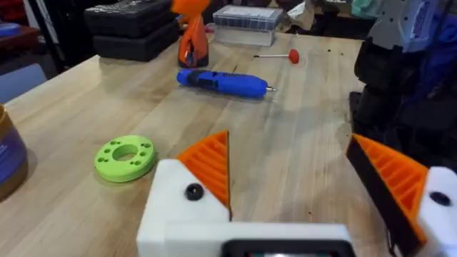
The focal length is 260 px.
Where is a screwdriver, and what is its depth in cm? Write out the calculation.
Pixel: (245, 86)
Edges: (176, 77), (276, 89)
Size in the image = sqrt((276 - 176)**2 + (89 - 77)**2) = 101 px
Physical size ~ 22.6 cm
Depth = focal length * physical size / size in the image = 260 * 22.6 / 101 = 58.2 cm
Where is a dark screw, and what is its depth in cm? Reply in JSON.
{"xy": [194, 190], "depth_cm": 13.3}
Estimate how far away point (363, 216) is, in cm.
32.8
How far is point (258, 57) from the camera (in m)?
0.744
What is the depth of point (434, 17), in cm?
34.0
